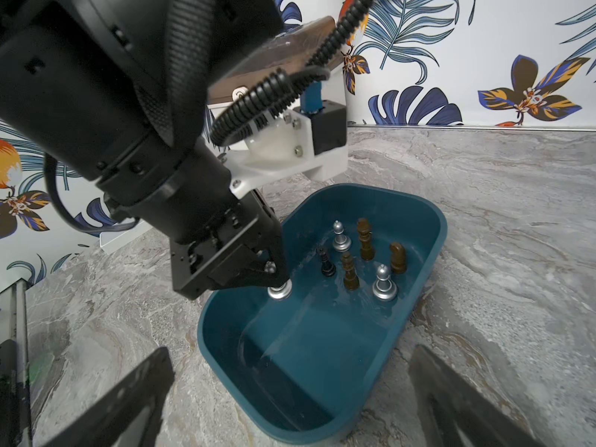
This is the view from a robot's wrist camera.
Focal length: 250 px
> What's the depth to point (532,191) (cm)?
32.7cm from the camera.
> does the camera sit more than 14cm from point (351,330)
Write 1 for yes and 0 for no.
1
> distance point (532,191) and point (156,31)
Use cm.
I get 42.7cm.
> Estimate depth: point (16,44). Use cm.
Estimated at 8.4cm.
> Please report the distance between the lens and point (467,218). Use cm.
32.3cm or so.
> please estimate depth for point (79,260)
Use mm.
It's 515mm away.
